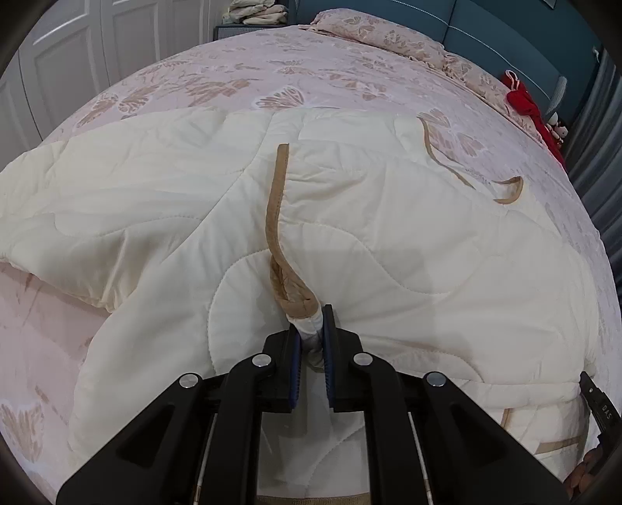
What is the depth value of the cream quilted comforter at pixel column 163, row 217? 113 mm
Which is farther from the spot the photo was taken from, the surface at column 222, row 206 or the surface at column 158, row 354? the surface at column 222, row 206
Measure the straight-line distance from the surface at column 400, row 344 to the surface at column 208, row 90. 366 mm
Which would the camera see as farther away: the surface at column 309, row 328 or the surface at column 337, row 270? the surface at column 337, row 270
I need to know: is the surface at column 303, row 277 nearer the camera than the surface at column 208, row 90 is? yes
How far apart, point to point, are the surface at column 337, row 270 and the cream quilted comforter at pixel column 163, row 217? 100 mm
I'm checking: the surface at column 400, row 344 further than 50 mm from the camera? yes
